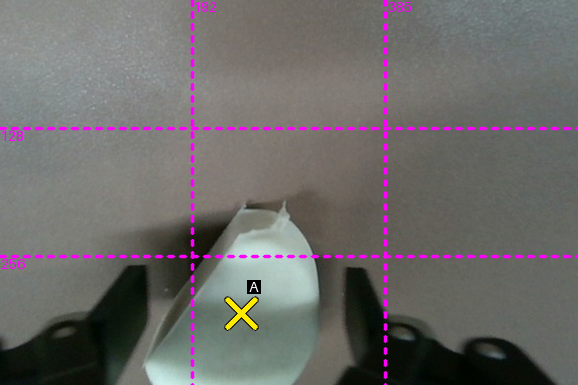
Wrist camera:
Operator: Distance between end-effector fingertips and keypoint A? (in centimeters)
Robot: The distance separating keypoint A from the fingertips is 3.1 cm.
